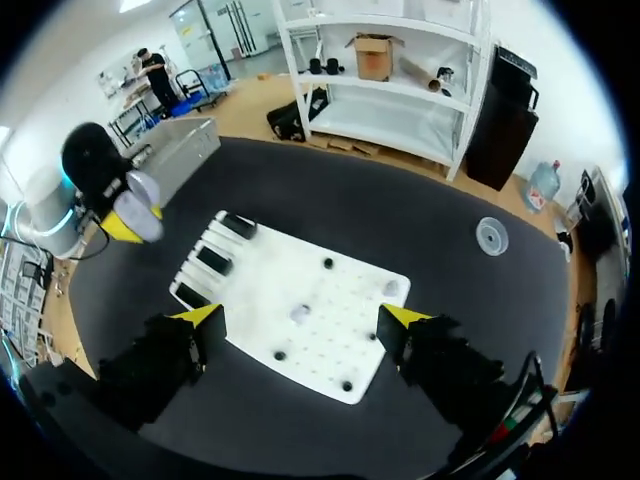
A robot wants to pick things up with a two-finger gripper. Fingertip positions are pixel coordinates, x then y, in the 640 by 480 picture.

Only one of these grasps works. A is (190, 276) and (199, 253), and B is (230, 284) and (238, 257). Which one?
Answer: B

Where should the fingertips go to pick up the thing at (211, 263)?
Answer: [[211, 277], [227, 251]]

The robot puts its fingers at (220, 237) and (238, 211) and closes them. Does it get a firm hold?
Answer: Yes

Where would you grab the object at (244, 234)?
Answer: [[233, 242], [249, 217]]

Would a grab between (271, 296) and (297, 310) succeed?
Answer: No

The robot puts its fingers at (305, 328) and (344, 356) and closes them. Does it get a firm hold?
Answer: No

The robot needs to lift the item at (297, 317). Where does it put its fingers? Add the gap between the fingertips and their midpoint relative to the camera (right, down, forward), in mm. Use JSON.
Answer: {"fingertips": [[288, 309], [314, 321]], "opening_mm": 33, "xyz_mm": [-8, 90, 221]}

